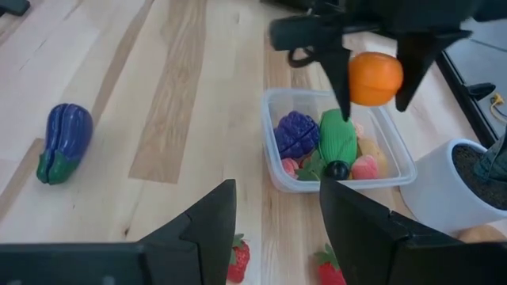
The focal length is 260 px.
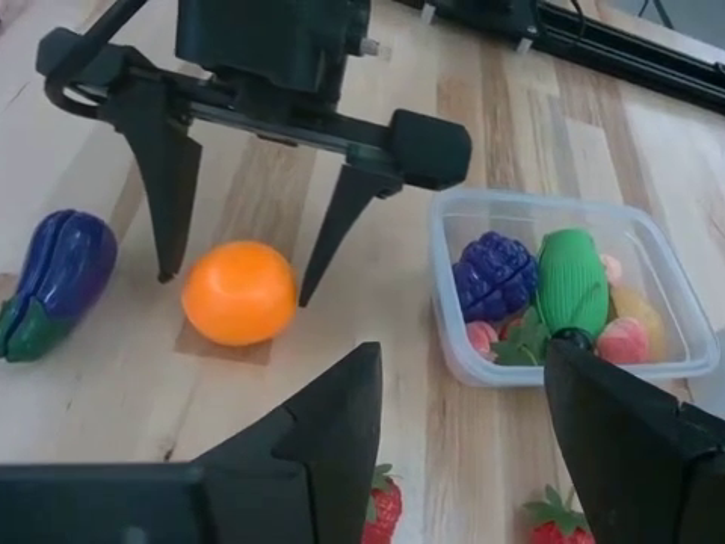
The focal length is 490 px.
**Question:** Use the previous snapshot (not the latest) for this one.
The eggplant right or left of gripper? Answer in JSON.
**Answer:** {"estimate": "left"}

